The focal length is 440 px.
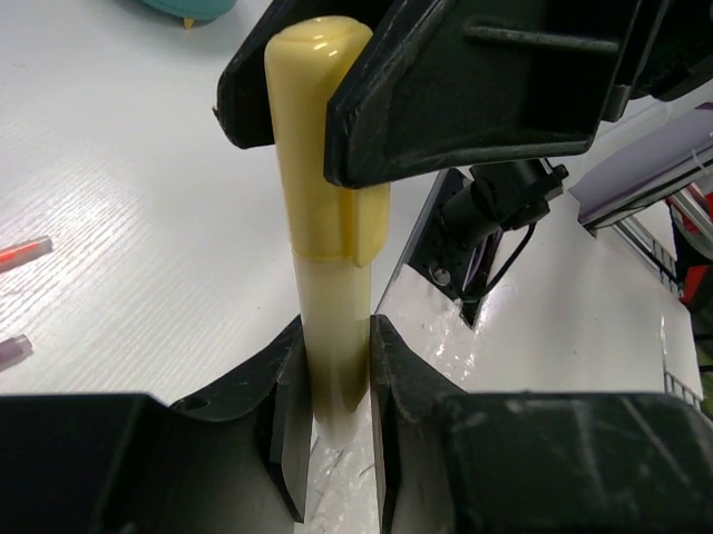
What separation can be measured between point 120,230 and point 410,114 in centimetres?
31.0

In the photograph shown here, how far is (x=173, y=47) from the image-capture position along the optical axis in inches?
16.51

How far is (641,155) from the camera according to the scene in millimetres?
678

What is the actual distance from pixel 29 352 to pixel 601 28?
0.312 metres

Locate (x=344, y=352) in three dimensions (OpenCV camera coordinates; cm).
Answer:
(-0.4, 2.1, 11.5)

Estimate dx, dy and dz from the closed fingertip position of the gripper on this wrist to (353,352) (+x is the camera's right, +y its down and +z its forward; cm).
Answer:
(0.4, 0.5, -3.3)

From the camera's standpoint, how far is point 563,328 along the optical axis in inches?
23.32

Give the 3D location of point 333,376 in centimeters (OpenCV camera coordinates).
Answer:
(-0.7, 2.9, 12.1)

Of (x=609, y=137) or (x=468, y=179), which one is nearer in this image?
(x=609, y=137)

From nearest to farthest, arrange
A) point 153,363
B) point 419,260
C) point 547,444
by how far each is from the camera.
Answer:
point 547,444, point 153,363, point 419,260

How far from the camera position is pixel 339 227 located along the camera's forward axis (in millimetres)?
83

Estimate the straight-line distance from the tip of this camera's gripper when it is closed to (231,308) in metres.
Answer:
0.213

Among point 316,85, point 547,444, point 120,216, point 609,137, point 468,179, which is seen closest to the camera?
point 547,444

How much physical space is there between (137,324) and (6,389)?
3.07 inches

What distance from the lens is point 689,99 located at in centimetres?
35.3

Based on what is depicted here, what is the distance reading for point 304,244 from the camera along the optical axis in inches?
3.43

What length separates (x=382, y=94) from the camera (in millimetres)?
62

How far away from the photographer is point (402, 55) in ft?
0.203

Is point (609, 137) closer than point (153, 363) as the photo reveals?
No

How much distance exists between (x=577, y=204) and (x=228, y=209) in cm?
65.0

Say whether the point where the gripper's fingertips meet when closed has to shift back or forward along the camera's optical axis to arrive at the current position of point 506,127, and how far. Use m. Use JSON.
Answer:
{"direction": "back", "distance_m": 0.055}

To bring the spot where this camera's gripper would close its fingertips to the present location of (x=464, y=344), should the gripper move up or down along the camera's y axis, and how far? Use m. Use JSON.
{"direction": "down", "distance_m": 0.061}

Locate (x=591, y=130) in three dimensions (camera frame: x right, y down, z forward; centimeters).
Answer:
(5.5, -3.4, 10.4)

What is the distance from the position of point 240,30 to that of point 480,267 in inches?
15.52

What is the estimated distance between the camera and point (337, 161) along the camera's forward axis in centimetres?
6.3

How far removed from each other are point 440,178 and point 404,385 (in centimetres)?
52.0

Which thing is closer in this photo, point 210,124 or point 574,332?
point 210,124
